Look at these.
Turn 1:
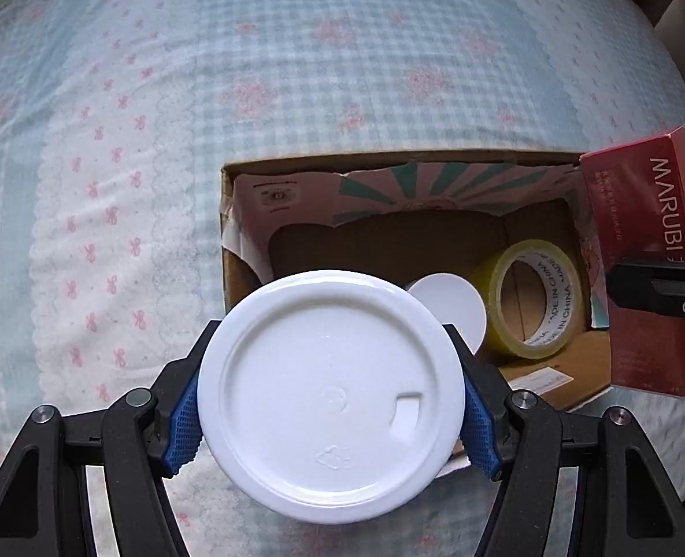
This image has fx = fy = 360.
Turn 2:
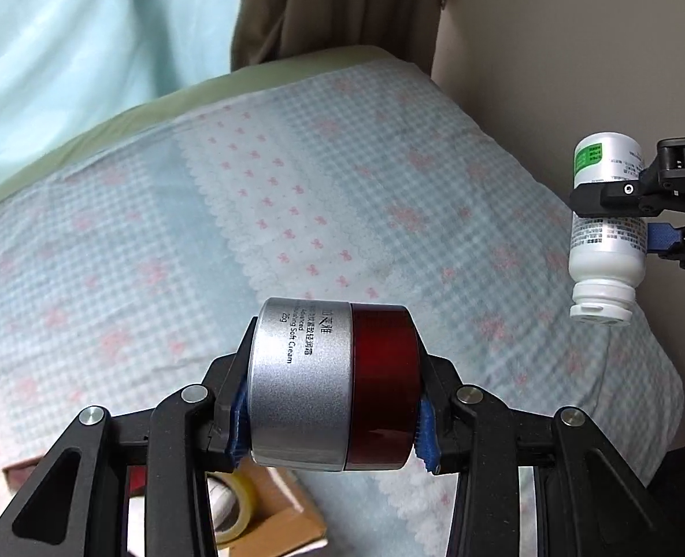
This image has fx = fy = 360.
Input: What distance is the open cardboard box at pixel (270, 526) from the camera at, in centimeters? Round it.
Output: 30cm.
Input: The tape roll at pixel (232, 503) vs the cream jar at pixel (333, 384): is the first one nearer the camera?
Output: No.
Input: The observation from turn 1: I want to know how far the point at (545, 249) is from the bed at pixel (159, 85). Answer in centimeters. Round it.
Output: 38cm.
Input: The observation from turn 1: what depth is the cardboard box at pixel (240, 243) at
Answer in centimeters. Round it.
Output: 18cm.
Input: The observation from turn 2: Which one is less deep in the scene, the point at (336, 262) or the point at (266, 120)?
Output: The point at (336, 262).
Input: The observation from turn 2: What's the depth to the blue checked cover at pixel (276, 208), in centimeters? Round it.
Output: 48cm.
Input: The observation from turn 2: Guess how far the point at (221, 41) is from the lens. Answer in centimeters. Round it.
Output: 72cm.
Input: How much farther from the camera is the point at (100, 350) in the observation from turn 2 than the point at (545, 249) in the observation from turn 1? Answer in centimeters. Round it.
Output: 12cm.
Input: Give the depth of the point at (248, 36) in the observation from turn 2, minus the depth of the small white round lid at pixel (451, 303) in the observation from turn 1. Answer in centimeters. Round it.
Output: 36cm.
